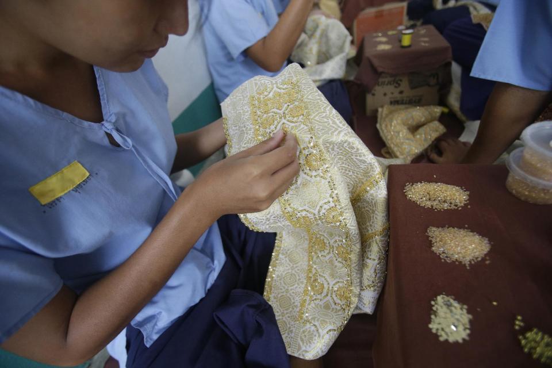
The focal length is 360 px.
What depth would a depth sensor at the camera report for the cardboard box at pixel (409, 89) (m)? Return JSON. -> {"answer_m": 1.458}
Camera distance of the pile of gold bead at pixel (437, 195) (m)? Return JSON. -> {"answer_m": 0.544}
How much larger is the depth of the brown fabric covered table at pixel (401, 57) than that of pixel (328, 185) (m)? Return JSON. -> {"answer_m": 0.788}
